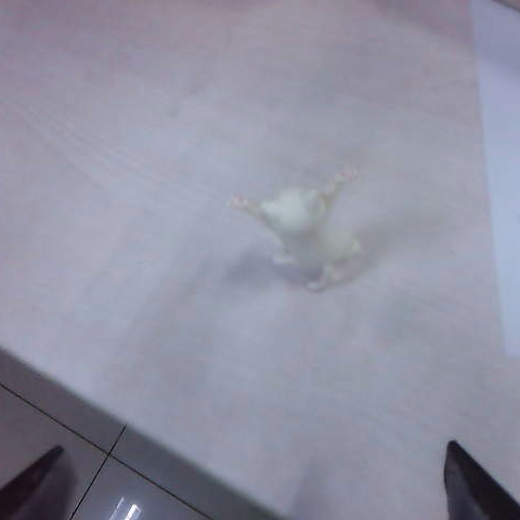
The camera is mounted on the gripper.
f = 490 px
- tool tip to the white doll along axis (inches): 3
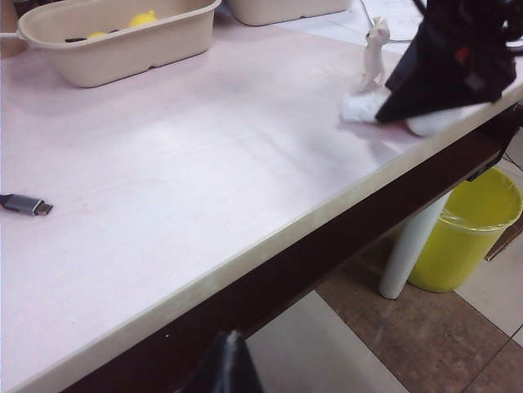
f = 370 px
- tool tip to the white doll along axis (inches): 11
